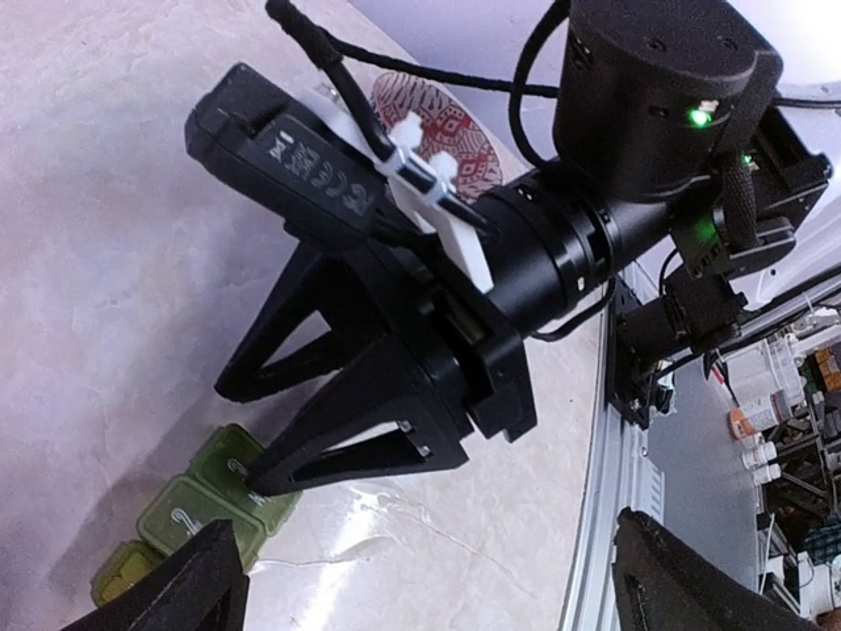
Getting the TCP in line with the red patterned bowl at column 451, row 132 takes 24 millimetres to the right and 64 millimetres up.
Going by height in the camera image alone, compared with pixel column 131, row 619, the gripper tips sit higher.
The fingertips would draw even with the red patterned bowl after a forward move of 319 millimetres.
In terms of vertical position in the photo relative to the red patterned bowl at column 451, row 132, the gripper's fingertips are further down.
